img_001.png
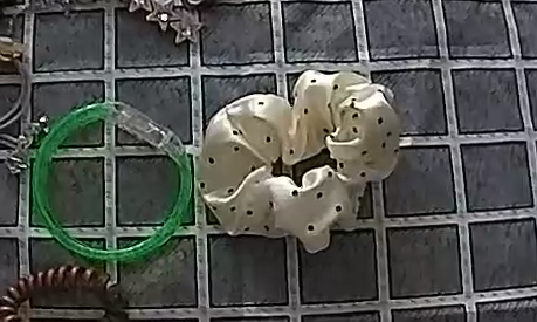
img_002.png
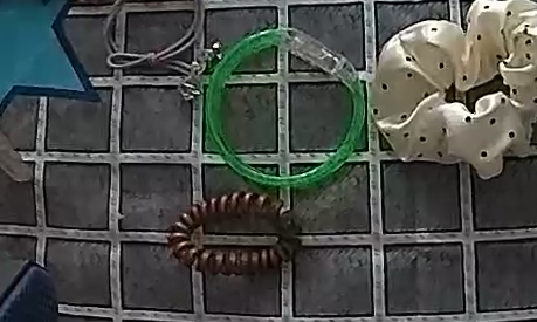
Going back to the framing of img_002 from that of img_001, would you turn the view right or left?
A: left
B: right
A
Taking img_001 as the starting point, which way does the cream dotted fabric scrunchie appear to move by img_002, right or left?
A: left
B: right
B
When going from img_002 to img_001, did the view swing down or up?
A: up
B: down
A
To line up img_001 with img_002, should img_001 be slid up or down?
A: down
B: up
B
